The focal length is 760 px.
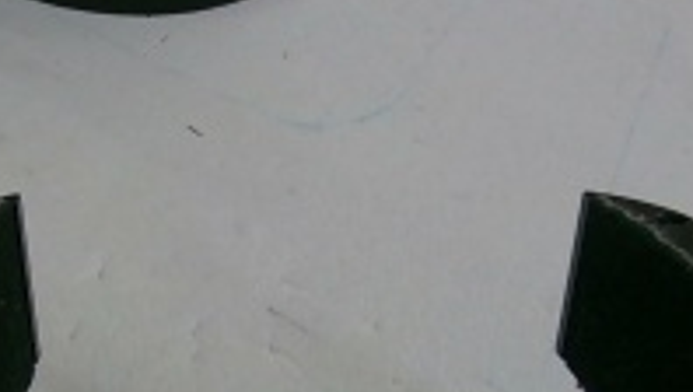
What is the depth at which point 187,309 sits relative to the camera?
0.177m

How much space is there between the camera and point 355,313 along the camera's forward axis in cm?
18.8

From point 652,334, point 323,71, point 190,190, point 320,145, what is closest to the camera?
point 652,334

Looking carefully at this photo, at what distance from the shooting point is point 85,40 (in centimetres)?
24.1

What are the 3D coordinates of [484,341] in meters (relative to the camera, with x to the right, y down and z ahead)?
(0.034, 0.036, 0.192)

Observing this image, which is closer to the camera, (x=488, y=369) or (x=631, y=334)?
(x=631, y=334)

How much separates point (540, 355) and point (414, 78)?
0.109m

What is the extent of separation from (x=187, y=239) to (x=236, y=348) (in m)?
0.035

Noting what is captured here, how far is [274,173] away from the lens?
0.217 meters

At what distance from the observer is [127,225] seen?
19.1cm

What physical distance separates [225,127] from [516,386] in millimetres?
109

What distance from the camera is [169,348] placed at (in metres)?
0.168

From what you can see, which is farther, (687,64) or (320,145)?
(687,64)

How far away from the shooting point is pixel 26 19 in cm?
24.2

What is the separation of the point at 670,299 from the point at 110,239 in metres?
0.134

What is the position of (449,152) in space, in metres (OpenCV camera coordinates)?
(0.030, -0.013, 0.241)

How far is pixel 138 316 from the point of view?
6.79 inches

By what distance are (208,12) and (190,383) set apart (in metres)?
0.147

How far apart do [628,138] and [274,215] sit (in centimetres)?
12.8

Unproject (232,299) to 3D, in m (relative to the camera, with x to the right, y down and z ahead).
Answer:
(-0.028, 0.025, 0.182)

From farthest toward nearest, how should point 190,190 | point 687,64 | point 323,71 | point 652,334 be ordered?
point 687,64
point 323,71
point 190,190
point 652,334

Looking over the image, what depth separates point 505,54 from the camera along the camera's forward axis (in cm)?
28.8

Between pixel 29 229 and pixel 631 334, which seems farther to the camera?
pixel 29 229
